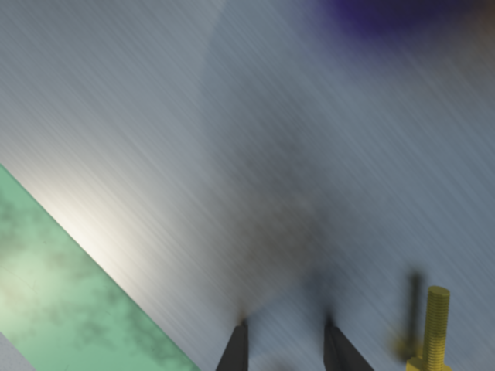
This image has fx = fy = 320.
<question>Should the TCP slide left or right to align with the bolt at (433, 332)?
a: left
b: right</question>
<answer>b: right</answer>
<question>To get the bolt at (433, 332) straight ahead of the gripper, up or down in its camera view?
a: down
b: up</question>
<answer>b: up</answer>
